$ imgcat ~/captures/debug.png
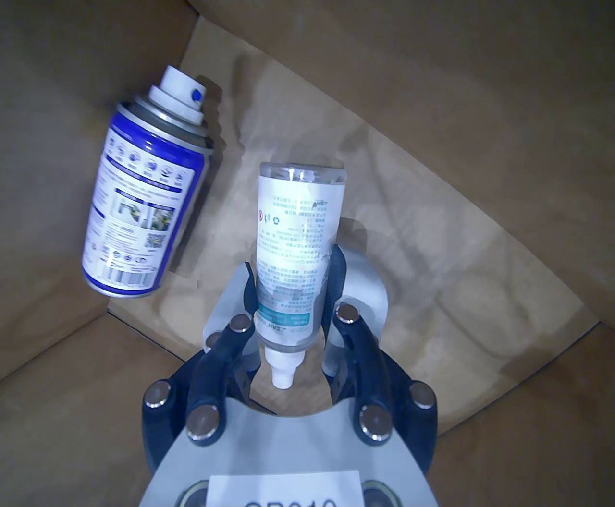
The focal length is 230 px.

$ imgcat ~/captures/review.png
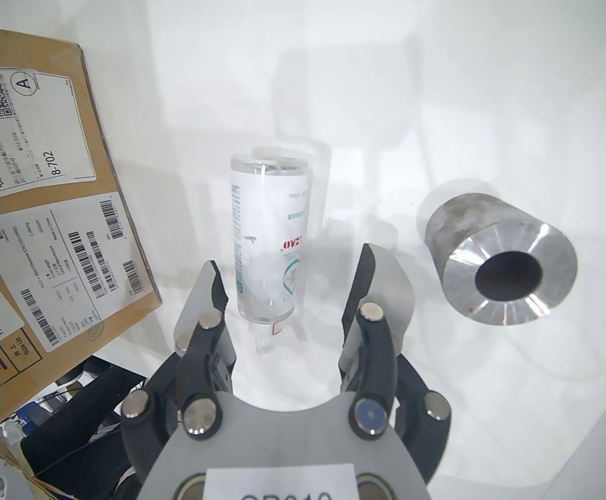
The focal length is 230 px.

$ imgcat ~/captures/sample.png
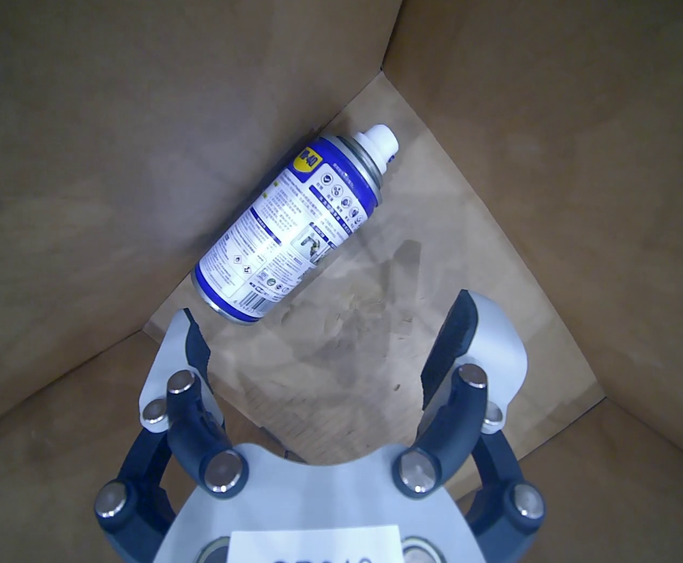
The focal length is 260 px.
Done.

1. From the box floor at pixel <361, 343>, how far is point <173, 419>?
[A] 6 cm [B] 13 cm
B
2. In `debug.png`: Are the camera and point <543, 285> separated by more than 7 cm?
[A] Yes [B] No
A
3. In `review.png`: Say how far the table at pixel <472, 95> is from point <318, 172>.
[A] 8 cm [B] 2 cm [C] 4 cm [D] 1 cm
A
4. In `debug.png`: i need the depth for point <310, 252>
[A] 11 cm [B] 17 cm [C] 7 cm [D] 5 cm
A
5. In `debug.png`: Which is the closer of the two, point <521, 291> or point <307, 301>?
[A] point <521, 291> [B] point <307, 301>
B
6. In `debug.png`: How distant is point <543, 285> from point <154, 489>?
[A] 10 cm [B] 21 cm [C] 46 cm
B
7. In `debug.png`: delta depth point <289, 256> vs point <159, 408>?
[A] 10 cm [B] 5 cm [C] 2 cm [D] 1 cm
B
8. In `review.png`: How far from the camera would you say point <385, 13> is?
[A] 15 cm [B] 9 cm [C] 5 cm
B
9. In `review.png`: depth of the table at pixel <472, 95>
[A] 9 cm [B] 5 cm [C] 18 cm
A
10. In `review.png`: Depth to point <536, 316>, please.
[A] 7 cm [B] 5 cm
A
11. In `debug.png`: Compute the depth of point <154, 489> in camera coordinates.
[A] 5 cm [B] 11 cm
A
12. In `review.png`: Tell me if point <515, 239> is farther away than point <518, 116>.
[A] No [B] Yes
A
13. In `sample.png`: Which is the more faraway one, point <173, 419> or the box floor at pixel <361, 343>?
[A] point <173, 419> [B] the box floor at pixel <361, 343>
B
